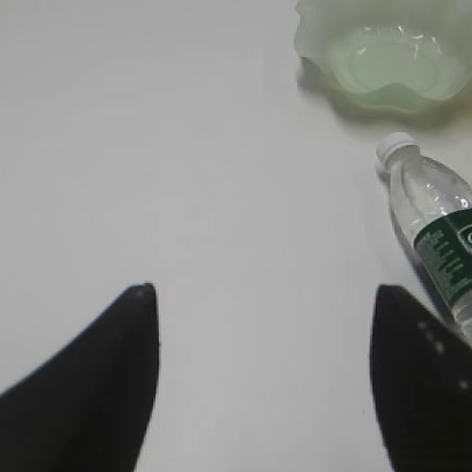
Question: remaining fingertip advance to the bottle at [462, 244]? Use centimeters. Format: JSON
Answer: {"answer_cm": 23.2}

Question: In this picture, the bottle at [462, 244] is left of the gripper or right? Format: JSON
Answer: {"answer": "right"}

